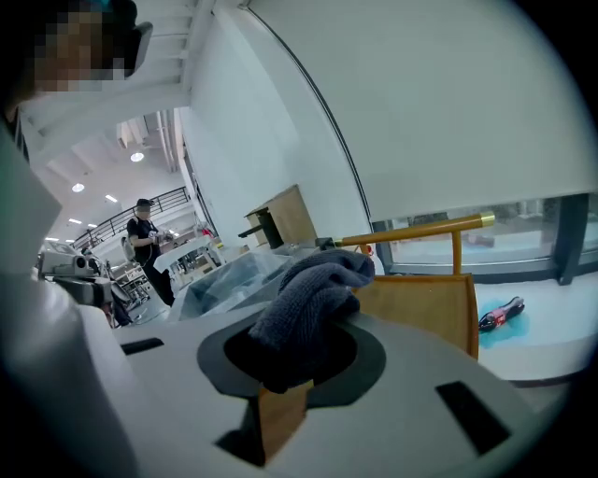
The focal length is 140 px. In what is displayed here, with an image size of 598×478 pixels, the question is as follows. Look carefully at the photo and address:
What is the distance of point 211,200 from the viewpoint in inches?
69.15

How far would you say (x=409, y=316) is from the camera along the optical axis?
0.696 ft

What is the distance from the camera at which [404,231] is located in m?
0.28

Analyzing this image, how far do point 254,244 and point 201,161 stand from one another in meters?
1.36

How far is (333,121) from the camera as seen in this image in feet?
1.63

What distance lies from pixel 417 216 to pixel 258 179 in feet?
2.39

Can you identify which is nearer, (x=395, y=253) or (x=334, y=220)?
(x=334, y=220)

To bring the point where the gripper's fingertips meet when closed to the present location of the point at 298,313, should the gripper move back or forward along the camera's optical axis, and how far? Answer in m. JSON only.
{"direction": "back", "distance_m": 0.033}

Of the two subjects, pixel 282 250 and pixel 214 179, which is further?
pixel 214 179

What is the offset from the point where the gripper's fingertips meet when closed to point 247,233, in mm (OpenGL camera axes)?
(-177, 53, -403)

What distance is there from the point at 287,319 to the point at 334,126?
0.69 m

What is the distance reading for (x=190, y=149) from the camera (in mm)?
1819

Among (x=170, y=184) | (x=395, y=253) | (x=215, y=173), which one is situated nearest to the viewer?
(x=395, y=253)

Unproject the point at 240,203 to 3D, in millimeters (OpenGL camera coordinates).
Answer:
(-422, 226, -1011)

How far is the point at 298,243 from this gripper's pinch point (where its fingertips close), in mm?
406

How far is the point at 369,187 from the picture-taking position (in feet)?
1.70

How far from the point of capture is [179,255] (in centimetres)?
121.7

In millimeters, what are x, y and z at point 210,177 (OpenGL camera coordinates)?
(-965, 631, -1383)

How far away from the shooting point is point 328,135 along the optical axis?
1.654ft

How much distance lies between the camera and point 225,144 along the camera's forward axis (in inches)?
32.35

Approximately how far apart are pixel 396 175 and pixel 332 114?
0.37 m

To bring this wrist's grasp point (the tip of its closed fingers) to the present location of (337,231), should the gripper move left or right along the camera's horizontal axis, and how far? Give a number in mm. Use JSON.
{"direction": "right", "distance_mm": 159}

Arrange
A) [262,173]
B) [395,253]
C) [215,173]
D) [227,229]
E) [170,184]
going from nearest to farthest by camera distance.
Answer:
[262,173] → [395,253] → [215,173] → [227,229] → [170,184]

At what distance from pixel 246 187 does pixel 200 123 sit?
1.15 m

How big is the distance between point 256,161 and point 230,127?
1.199 feet

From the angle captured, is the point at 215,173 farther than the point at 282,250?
Yes

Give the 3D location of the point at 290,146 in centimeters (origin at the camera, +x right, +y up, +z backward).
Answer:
(-2.2, 30.3, -44.0)
